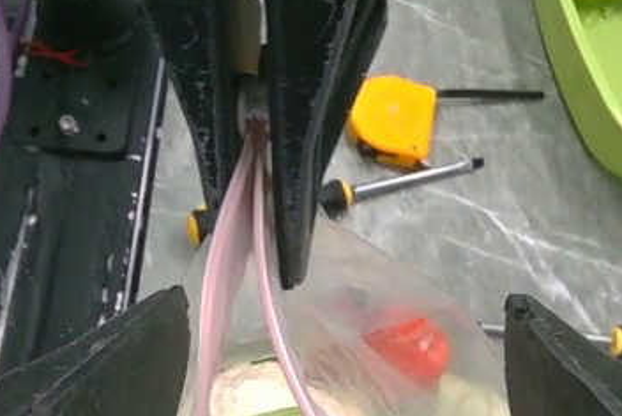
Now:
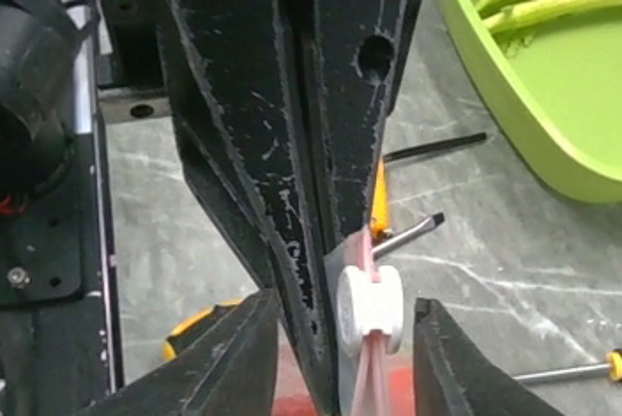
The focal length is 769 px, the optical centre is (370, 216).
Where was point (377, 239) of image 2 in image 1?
[408, 167]
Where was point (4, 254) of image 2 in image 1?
[59, 100]
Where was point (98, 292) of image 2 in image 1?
[138, 157]
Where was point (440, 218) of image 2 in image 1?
[480, 163]
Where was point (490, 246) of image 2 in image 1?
[521, 201]
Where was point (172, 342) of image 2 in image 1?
[197, 216]
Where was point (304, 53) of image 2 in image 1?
moved
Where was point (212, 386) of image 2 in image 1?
on the gripper
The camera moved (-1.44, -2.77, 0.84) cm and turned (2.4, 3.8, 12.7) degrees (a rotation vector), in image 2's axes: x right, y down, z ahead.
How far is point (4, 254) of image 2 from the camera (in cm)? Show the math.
Same point in image 1: (59, 100)
Lens distortion: small
Corrected for the turn = (59, 100) rotated by (-2.4, -3.8, -12.7) degrees = (-15, 208)
Parallax in y = 208 − 254 = -46 px
Pixels from centre = 208 − 216 = -8 px
Depth = (focal length × move down − pixels from centre × move ahead) ÷ parallax = (769 × (-2.77) − (-8) × 0.84) ÷ (-46) = (-2130.13 − (-6.72)) ÷ (-46) = -2123.41 ÷ (-46) = 46.2 cm
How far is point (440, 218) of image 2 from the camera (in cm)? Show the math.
Same point in image 1: (480, 163)
Lens distortion: small
Corrected for the turn = (480, 163) rotated by (-2.4, -3.8, -12.7) degrees = (418, 178)
Parallax in y = 178 − 218 = -40 px
Pixels from centre = 178 − 216 = -38 px
Depth = (focal length × move down − pixels from centre × move ahead) ÷ parallax = (769 × (-2.77) − (-38) × 0.84) ÷ (-40) = (-2130.13 − (-31.92)) ÷ (-40) = -2098.21 ÷ (-40) = 52.5 cm
